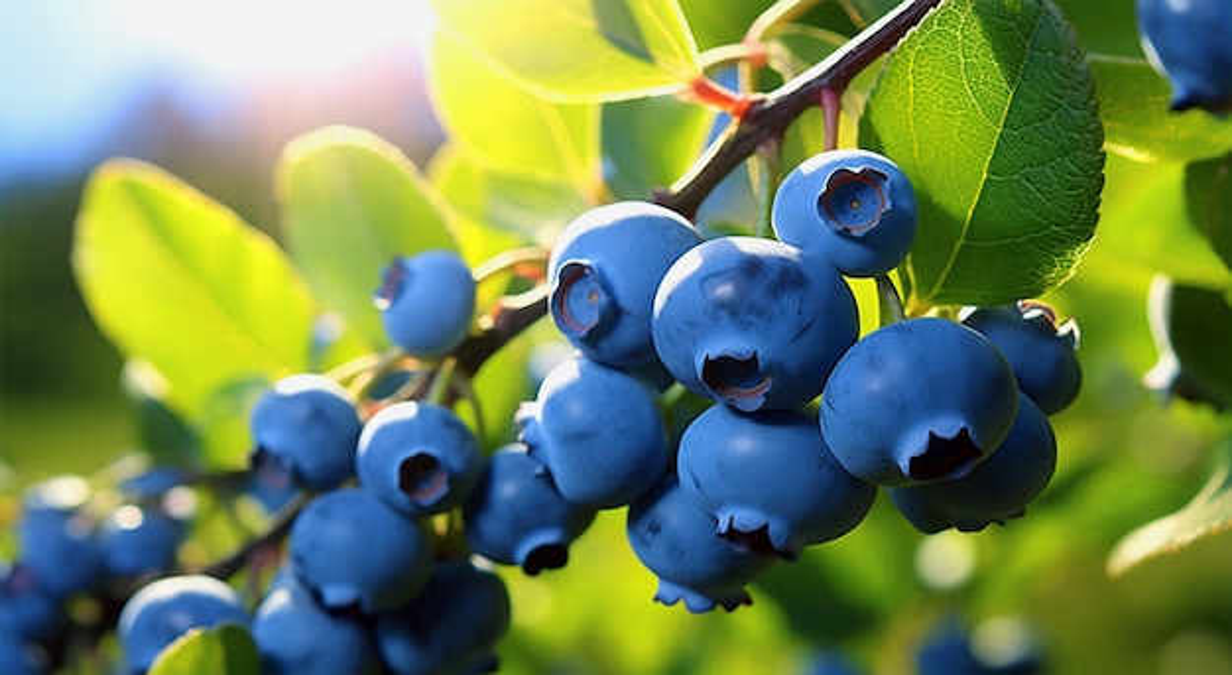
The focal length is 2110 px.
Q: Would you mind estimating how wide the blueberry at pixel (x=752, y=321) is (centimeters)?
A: Best guess: 1.6 centimeters.
